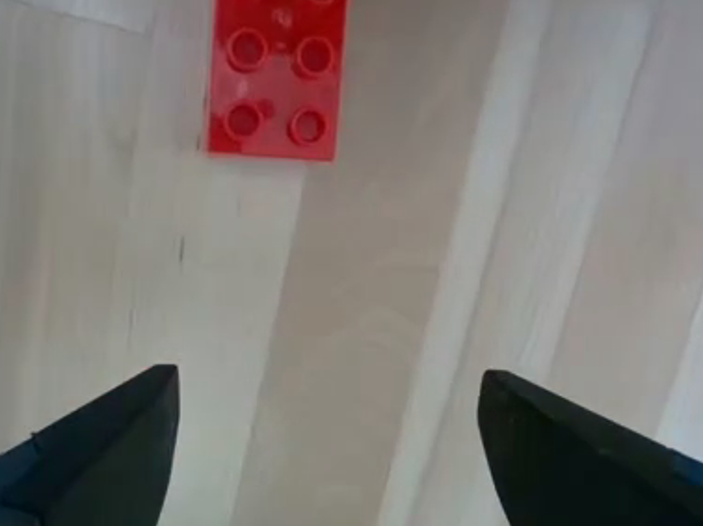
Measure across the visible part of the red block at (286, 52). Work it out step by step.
Real span ≈ 3.1 cm
Edges: (212, 47), (342, 56)
Span in the image = sqrt((342 - 212)^2 + (56 - 47)^2) = 130 px
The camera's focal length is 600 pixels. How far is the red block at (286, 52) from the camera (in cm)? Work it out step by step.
Distance = focal length * real span / span in the image = 600 * 3.1 / 130 = 14.3 cm
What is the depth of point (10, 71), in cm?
15.1
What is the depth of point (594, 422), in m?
0.08
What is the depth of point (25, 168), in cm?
15.6
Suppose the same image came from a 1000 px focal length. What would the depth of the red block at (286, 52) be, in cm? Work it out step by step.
Distance = focal length * real span / span in the image = 1000 * 3.1 / 130 = 23.8 cm
